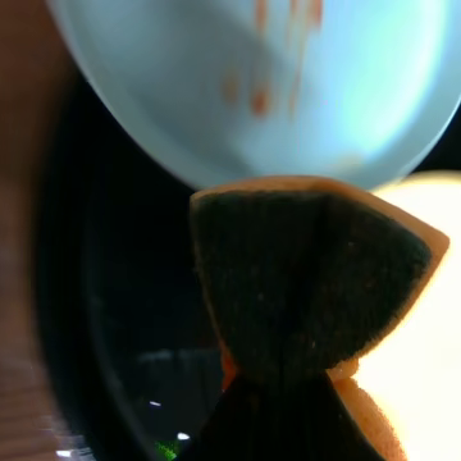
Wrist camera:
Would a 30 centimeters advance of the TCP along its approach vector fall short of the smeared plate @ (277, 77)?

no

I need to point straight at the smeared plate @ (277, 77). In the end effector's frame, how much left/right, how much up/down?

left 0.1 centimeters and up 5.3 centimeters

